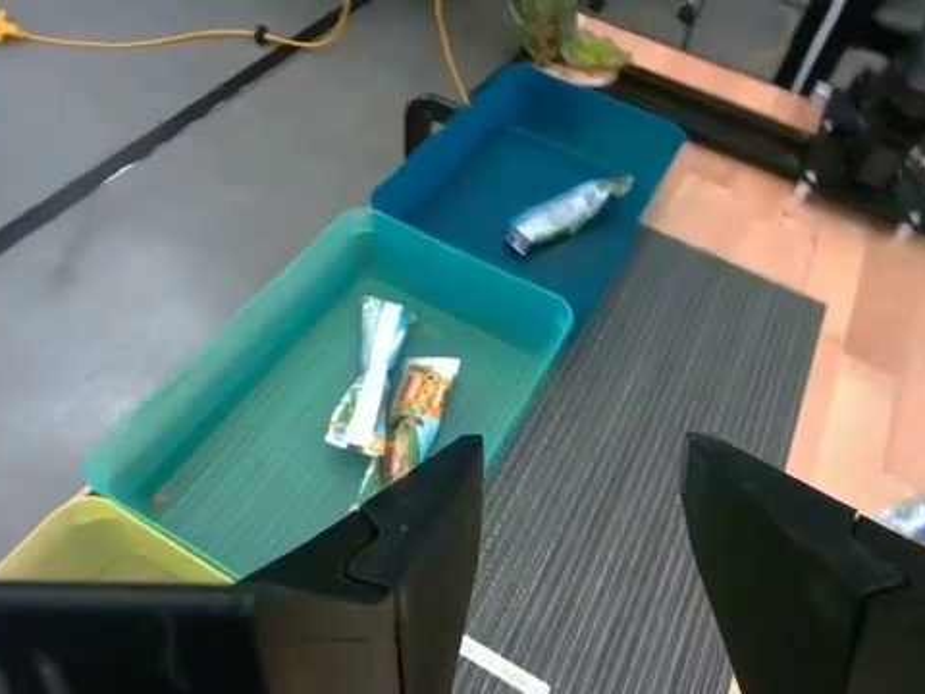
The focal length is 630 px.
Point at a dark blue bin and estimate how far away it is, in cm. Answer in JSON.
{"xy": [546, 133], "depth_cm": 64.4}
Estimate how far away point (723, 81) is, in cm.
76.1
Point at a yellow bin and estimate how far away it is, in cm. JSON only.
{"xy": [91, 542], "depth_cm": 32.9}
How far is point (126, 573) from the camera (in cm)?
35.1
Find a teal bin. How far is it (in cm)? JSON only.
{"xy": [216, 463], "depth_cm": 39.9}
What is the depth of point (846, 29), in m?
0.800
